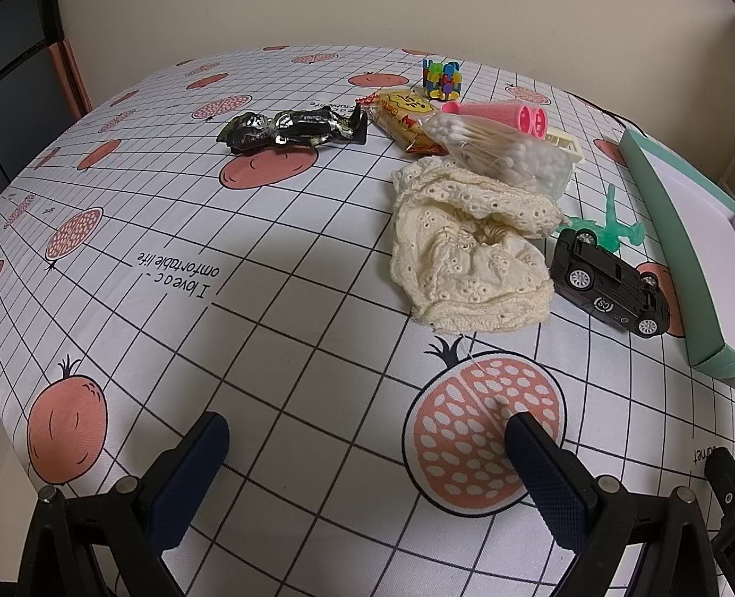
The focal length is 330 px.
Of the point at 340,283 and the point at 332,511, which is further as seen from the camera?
the point at 340,283

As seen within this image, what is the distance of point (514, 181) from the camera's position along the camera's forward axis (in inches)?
5.09

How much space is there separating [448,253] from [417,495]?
0.299 feet

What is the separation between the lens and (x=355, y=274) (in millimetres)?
147

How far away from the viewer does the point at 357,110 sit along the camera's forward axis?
218 millimetres

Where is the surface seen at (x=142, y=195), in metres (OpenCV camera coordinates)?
(-0.173, -0.083, 0.199)

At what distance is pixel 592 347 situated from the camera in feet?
0.41

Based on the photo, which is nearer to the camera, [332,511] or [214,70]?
[332,511]

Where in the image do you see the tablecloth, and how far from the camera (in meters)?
[271, 340], 0.128 meters

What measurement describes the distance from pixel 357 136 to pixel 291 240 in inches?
4.16

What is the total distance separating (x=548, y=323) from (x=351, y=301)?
0.297ft

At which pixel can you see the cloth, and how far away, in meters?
[468, 255], 0.125 meters

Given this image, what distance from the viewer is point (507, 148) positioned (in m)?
0.13

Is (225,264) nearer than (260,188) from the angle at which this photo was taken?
Yes

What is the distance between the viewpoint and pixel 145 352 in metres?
0.12

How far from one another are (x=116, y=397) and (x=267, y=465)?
0.267 feet

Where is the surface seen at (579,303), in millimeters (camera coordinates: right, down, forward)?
(101, 1, 133)

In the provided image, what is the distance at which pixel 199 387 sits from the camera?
11.5 cm

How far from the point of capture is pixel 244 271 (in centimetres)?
15.0
